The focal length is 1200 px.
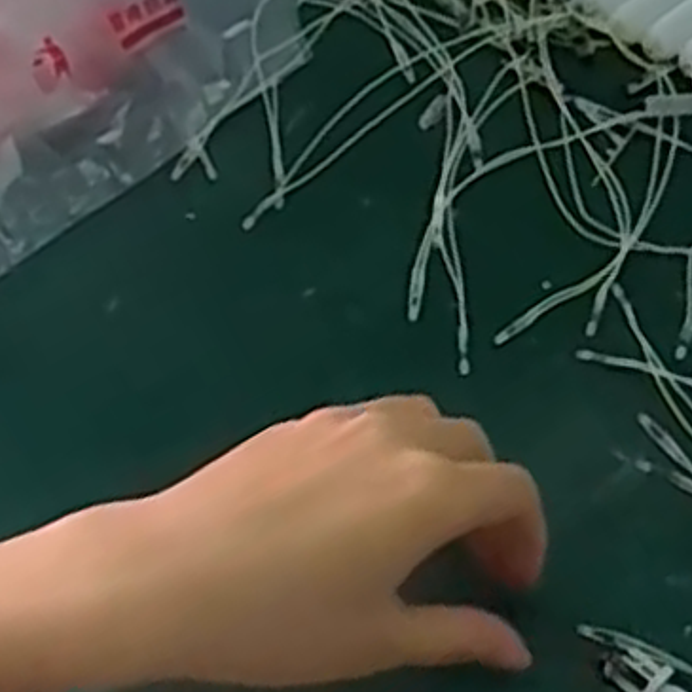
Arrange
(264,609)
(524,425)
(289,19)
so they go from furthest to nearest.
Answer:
(289,19)
(524,425)
(264,609)

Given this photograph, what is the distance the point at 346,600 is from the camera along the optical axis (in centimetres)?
30.8

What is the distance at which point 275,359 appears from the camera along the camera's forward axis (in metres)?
0.446

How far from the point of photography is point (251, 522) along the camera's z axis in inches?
11.96

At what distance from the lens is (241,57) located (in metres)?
0.518

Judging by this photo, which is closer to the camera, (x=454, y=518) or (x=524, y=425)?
(x=454, y=518)

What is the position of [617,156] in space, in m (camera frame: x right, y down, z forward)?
(0.113, -0.079, 0.505)

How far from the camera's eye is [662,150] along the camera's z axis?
498mm

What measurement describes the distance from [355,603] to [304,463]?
3.9 centimetres

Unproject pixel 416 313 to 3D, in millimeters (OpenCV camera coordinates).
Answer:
(26, -12, 453)

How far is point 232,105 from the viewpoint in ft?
1.704

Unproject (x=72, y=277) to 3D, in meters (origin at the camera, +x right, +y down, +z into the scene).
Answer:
(-0.103, -0.025, 0.463)

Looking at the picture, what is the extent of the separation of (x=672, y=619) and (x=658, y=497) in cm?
4.4

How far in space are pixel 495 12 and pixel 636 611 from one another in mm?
288

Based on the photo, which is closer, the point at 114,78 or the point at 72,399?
the point at 72,399

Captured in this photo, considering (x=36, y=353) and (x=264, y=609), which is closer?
(x=264, y=609)

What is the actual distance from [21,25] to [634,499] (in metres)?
0.281

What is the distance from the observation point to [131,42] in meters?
0.485

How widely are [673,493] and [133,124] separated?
256 millimetres

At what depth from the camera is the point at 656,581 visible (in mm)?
384

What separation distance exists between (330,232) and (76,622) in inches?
8.96

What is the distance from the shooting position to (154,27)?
0.489 metres

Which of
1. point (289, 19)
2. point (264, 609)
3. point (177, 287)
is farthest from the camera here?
point (289, 19)
